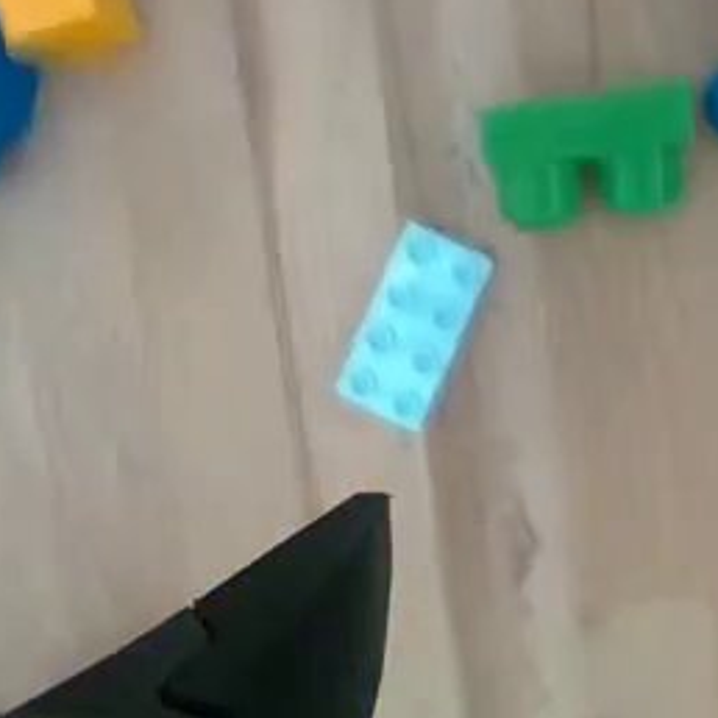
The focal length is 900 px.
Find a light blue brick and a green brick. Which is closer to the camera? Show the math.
Light blue brick: at (416, 329), depth ≈ 30.3 cm
Green brick: at (591, 154), depth ≈ 27.4 cm
Comparison: 27.4 < 30.3
Closer to the camera: green brick
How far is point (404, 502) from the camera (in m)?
0.324
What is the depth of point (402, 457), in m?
0.321
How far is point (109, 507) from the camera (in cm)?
33.5
